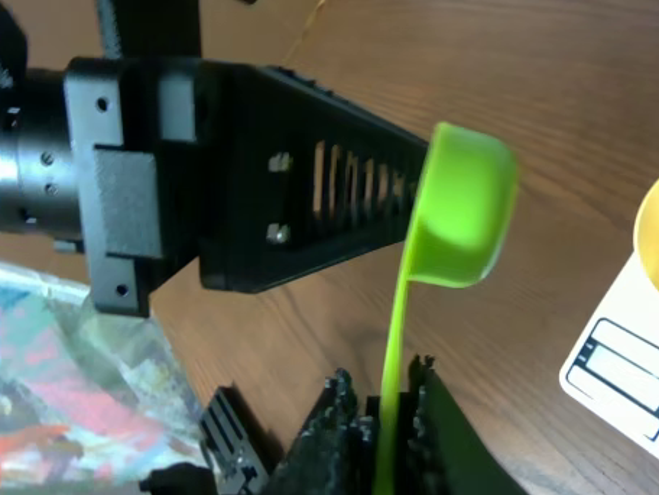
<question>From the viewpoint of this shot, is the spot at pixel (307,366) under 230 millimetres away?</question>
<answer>No</answer>
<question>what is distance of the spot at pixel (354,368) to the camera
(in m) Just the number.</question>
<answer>0.505</answer>
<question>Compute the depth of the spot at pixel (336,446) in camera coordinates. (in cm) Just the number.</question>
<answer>7.0</answer>
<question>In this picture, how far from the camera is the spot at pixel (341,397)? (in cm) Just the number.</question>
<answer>8.8</answer>
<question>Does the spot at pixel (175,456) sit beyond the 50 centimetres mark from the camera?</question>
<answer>Yes</answer>
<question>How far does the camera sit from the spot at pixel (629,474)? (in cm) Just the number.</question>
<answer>30.0</answer>
